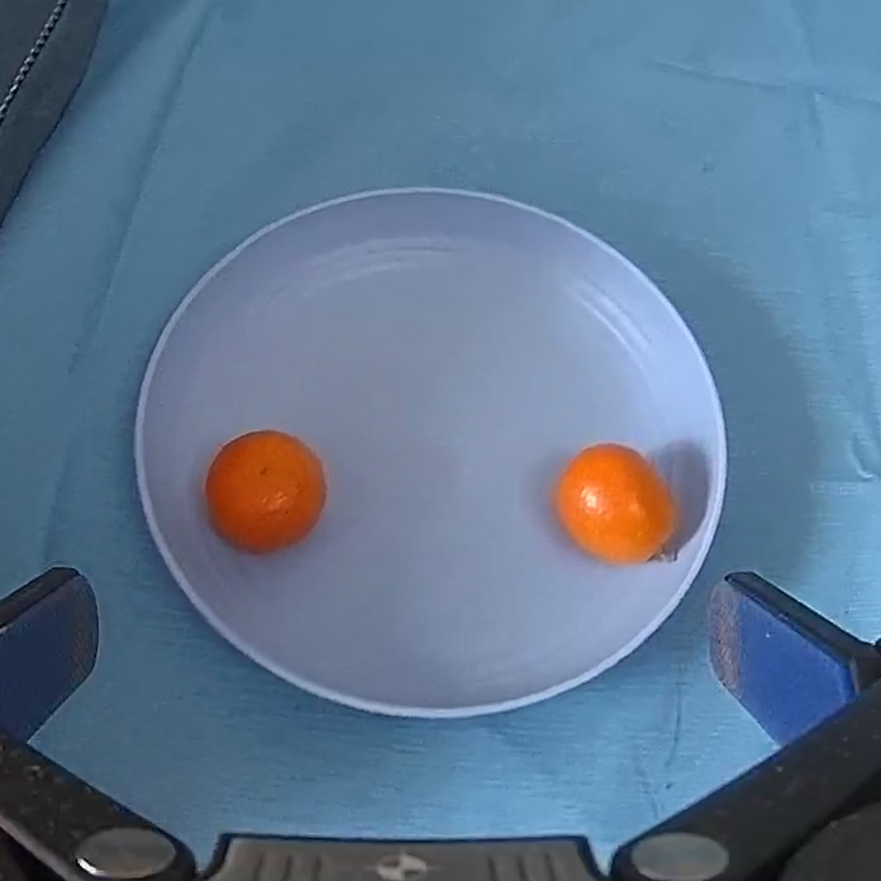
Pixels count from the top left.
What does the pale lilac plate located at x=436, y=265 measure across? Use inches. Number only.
7.9
